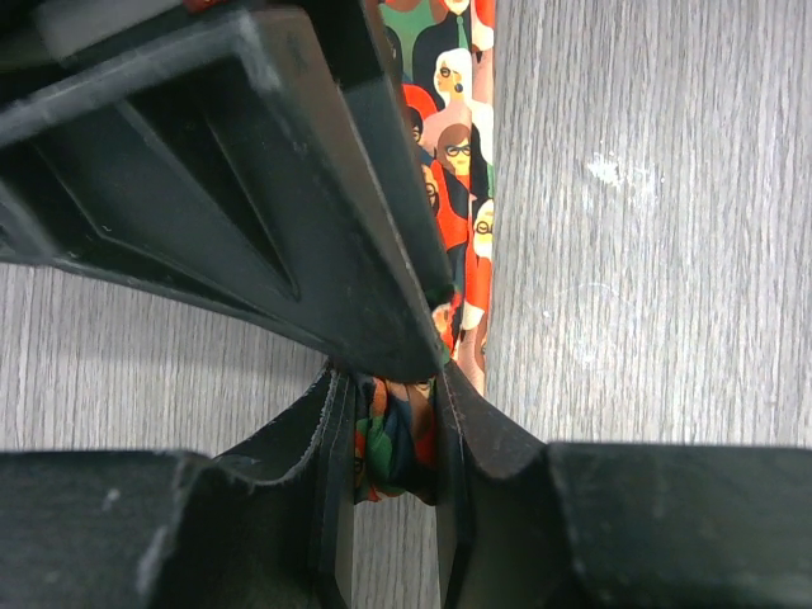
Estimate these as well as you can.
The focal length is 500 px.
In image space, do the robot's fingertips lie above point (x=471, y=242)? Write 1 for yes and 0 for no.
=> 0
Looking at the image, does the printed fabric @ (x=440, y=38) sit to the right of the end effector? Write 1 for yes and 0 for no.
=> 1
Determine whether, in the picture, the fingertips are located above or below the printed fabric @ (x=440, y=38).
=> below
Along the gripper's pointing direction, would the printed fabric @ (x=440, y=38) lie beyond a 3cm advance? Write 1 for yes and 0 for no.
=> 1
